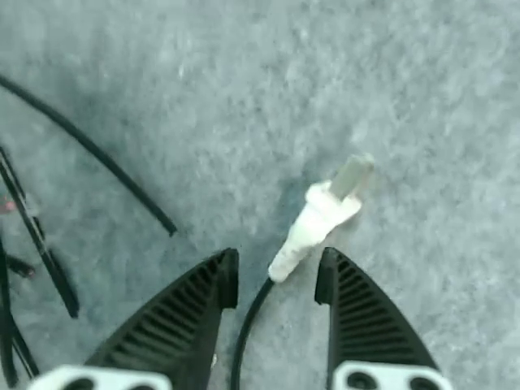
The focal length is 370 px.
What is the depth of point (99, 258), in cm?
15.6
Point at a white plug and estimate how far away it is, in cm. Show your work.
Location: (326, 210)
Edge pixels: (280, 249), (372, 163)
Size in pixels = √((372 - 280)² + (249 - 163)²) = 126 px
True size ≈ 4.5 cm
Distance from the camera = focal length · true size / size in pixels = 370 · 4.5 / 126 = 13.2 cm
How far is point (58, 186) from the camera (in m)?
0.151
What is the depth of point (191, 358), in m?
0.082
